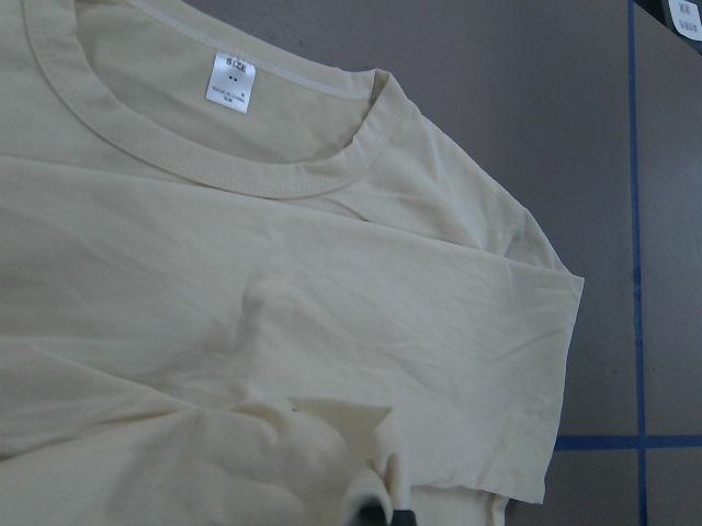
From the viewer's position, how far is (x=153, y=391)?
0.206m

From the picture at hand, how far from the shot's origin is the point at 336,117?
276mm

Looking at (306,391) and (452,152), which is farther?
(452,152)

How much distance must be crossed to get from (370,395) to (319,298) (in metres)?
0.056

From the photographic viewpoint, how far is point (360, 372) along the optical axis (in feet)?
0.851

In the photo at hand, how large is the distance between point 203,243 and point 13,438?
10.1cm

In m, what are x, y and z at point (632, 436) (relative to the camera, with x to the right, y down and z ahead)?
(0.213, 0.130, 0.386)

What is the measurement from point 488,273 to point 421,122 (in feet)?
0.330

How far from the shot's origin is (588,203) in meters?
0.395

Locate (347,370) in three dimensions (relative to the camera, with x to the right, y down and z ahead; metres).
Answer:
(-0.002, 0.052, 0.255)

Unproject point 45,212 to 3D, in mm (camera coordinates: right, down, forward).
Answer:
(-117, -21, 195)

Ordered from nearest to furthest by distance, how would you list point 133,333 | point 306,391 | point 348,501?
point 348,501
point 133,333
point 306,391

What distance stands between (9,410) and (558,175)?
1.179 feet

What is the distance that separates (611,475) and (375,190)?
273 mm

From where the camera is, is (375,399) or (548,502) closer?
(375,399)

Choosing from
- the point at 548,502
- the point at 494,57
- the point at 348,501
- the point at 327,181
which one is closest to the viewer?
the point at 348,501

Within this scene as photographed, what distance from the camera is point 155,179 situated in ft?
0.729

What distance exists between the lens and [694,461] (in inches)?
16.94

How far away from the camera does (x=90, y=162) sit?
0.683 feet

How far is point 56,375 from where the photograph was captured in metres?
0.189

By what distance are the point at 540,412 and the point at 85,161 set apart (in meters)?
0.282

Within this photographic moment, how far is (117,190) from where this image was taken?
0.211 meters
